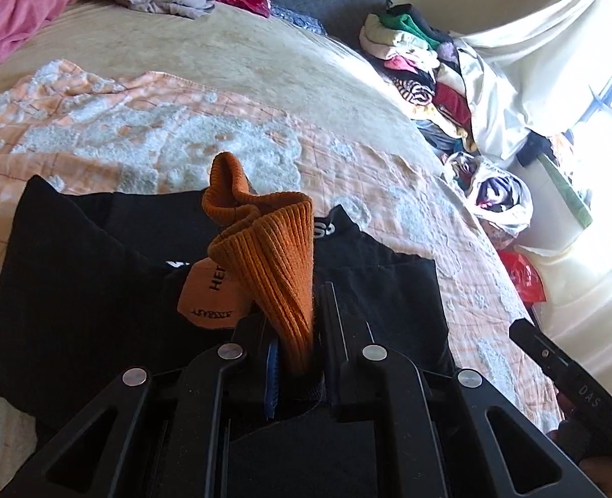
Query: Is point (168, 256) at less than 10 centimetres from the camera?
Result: no
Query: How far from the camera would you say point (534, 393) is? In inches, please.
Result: I'd say 13.7 inches.
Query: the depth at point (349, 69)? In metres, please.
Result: Approximately 1.047 metres.
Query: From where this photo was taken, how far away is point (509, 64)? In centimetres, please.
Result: About 142.1 centimetres.
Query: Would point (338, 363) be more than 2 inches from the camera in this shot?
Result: yes
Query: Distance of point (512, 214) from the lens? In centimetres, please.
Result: That's 128.1 centimetres.
